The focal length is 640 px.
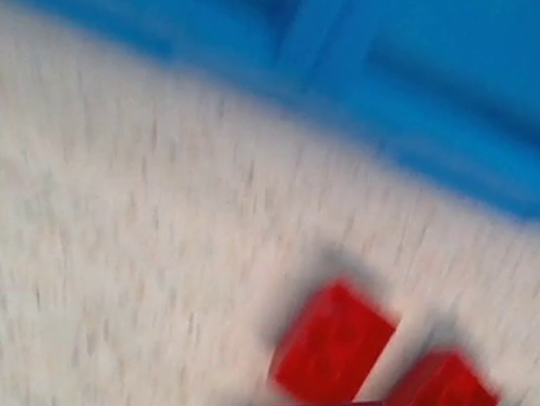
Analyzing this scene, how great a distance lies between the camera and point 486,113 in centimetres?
29.2

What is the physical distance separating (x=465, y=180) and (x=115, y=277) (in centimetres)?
14.0

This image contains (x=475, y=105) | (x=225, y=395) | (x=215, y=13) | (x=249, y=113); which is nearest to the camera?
(x=215, y=13)

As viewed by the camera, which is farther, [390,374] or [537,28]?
[537,28]

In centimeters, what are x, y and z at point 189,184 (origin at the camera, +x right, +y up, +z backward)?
(-3.1, 0.7, -25.5)

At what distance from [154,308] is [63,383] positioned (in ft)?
0.135

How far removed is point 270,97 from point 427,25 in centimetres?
9.7

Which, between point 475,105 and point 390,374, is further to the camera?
point 475,105

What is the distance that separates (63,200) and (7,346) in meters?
0.055

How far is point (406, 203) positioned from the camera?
27.7cm

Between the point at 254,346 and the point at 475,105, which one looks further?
the point at 475,105

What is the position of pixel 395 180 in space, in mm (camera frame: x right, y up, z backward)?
(55, 9, -278)

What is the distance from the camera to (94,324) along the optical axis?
23.6 centimetres

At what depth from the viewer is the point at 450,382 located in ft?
0.799

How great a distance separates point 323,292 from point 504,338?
9.8 cm

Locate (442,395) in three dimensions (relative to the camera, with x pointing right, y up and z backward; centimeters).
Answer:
(6.9, -7.7, -24.2)

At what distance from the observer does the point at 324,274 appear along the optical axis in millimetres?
262

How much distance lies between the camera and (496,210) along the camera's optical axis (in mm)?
264

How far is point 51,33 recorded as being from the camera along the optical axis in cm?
25.3

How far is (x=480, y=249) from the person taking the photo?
0.927 ft

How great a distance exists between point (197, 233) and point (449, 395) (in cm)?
11.9

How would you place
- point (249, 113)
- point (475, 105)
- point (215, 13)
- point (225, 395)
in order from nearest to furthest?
point (215, 13)
point (225, 395)
point (249, 113)
point (475, 105)

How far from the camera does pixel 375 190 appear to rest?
0.275m
